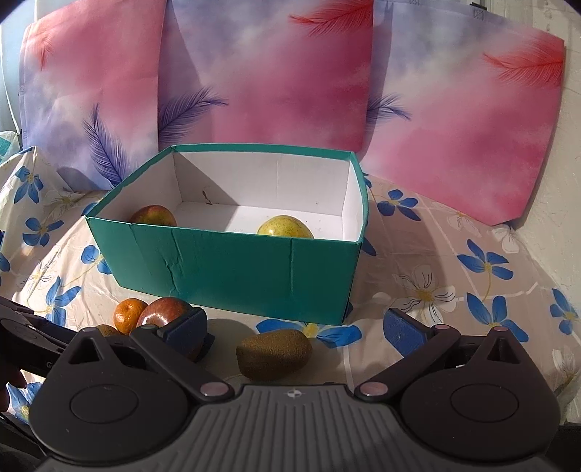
Question: Is point (x=111, y=247) or is point (x=301, y=115) the farther one from the camera?
Answer: point (x=301, y=115)

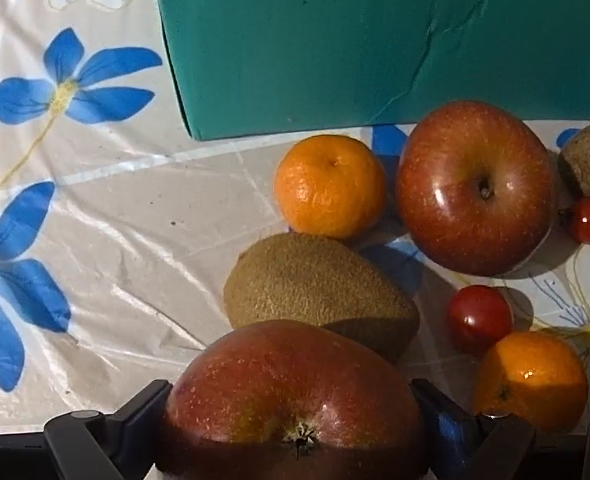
Question: Is point (x=537, y=234) or is point (x=125, y=290) the farther one from the camera?
Answer: point (x=125, y=290)

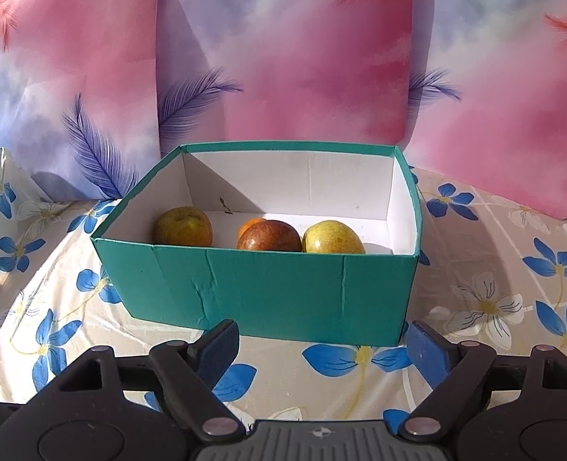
Question: Is point (x=126, y=149) or is point (x=299, y=166) the farther one from the camera?
Answer: point (x=126, y=149)

